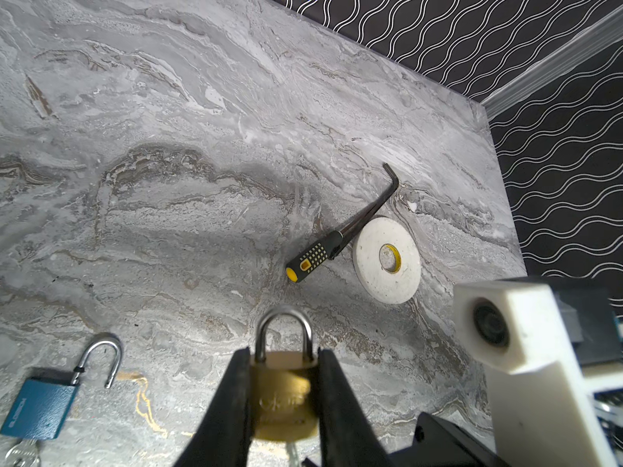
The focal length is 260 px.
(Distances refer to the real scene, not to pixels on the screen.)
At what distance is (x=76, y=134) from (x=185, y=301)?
0.663 ft

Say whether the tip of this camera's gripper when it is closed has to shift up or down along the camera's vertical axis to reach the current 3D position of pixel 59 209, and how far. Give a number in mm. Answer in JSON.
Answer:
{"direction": "up", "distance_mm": 67}

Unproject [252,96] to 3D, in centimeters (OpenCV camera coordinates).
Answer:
(-8.8, -18.9, 36.8)

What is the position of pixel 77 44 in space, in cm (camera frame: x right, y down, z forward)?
(-27.4, -20.7, 26.8)

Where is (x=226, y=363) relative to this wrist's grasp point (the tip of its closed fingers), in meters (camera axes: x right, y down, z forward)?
(-0.080, 0.081, 0.176)

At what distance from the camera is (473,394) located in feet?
1.397

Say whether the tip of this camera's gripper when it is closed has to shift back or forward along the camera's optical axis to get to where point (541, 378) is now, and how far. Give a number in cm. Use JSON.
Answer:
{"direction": "forward", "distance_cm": 1.8}

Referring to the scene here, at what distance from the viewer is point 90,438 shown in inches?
8.27

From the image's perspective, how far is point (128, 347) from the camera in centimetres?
23.4

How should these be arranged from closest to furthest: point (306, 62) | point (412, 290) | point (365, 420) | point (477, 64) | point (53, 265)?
point (365, 420)
point (53, 265)
point (412, 290)
point (306, 62)
point (477, 64)

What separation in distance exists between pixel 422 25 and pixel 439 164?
268mm

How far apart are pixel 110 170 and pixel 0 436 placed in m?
0.222

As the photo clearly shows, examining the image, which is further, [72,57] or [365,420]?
[72,57]

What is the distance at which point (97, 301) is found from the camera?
0.230 m

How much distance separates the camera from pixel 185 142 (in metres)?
0.304

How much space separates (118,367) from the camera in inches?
8.97

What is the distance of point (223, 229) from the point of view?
0.302 metres

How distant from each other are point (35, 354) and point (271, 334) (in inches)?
8.25

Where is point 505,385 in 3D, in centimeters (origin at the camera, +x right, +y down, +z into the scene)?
(8.5, 6.3, 13.0)

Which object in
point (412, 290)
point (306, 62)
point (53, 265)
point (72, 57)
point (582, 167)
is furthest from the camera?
point (582, 167)

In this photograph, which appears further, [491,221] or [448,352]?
[491,221]

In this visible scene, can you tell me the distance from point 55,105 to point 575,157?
0.864m

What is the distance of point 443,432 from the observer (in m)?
0.147

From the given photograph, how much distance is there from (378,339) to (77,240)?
36.5 cm

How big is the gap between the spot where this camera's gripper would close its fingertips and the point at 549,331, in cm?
9.9

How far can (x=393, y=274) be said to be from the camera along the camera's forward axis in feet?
1.310

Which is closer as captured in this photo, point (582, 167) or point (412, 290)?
point (412, 290)
